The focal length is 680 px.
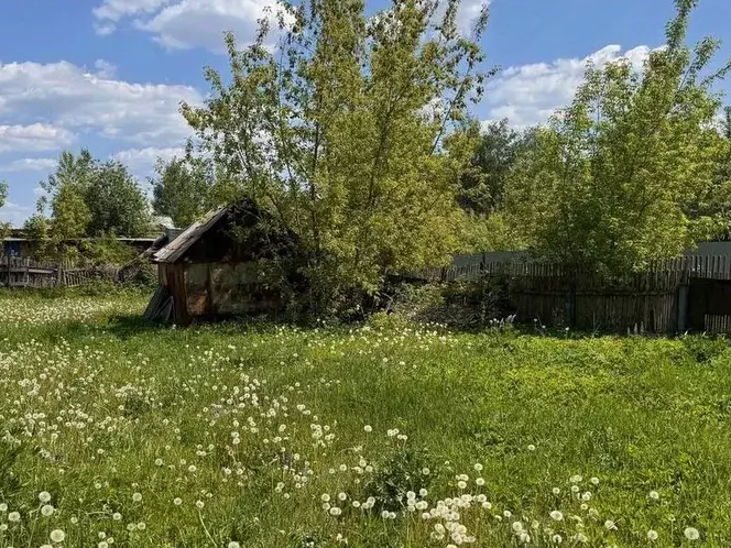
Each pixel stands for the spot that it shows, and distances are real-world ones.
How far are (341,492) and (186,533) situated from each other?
1141mm

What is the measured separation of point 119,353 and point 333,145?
798cm

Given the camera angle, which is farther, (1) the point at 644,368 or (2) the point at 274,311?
(2) the point at 274,311

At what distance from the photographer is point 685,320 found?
15.4 meters

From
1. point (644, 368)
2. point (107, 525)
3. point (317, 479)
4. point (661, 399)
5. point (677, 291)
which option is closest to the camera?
point (107, 525)

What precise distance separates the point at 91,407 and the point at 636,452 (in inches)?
240

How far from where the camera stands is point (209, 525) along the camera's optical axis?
183 inches

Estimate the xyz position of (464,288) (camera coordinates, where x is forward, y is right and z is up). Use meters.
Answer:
(19.59, 2.83, -0.44)

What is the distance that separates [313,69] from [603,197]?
7.84 m

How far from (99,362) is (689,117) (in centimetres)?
1358

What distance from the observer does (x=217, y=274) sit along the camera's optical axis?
1928cm

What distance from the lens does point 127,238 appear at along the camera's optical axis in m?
52.3

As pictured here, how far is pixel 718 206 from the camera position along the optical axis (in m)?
26.2

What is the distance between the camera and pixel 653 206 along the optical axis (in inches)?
596

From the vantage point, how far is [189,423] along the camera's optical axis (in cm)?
742

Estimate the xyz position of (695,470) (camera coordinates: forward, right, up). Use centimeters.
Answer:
(587, 285, -170)

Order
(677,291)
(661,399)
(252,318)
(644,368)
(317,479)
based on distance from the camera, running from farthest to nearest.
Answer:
1. (252,318)
2. (677,291)
3. (644,368)
4. (661,399)
5. (317,479)

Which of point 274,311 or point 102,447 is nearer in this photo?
point 102,447

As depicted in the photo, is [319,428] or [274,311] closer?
[319,428]

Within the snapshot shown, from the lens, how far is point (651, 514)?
16.3 feet

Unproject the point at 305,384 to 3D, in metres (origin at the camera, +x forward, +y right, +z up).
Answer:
(9.38, -0.84, -1.55)

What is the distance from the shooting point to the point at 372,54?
1806 centimetres

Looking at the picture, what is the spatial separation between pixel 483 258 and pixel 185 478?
15.2m
